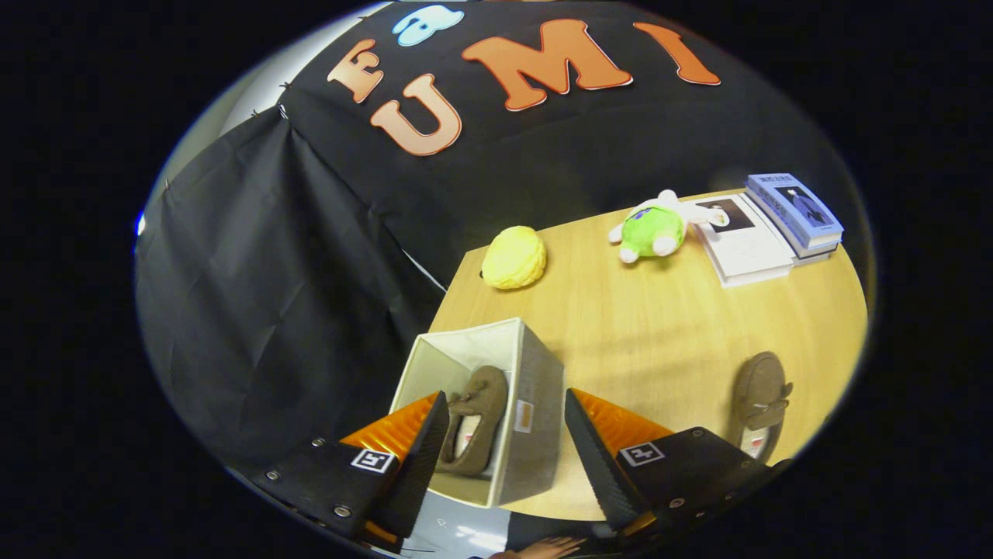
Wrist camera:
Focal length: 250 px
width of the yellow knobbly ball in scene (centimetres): 14.4
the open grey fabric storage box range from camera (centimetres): 27.4
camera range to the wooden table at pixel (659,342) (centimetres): 34.2
